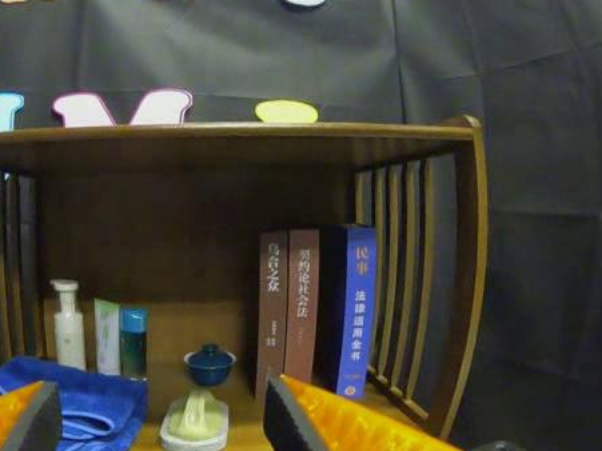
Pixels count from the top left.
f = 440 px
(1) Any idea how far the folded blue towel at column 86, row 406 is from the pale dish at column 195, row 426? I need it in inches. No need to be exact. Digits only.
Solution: 5
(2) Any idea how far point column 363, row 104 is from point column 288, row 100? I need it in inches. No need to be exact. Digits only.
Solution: 9
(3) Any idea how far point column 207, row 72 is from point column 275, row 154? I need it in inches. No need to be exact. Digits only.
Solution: 26
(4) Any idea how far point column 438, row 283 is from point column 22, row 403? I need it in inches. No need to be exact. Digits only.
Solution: 41
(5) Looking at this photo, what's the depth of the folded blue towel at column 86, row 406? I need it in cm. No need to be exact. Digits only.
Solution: 39
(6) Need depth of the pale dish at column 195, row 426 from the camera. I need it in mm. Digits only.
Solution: 410
